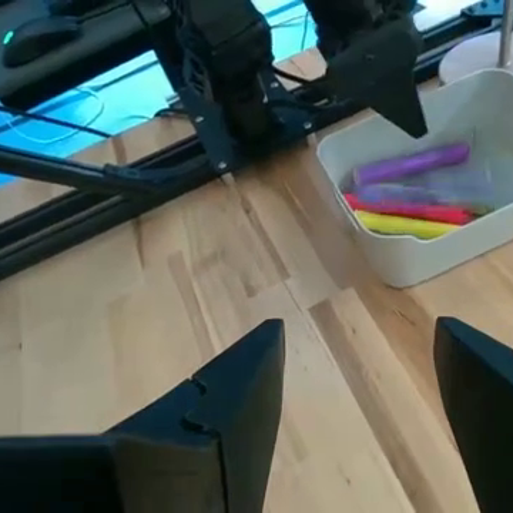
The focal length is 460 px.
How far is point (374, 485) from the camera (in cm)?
30.9
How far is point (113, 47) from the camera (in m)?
0.704
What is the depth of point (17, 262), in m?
0.507
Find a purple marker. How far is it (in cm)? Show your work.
Position in the image: (446, 156)
Endpoints: (356, 177), (469, 150)
Size in the image = sqrt((469 - 356)^2 + (177 - 150)^2) = 116 px
Real size ≈ 11.8 cm
Distance from the camera = focal length * real size / size in the image = 460 * 11.8 / 116 = 46.8 cm
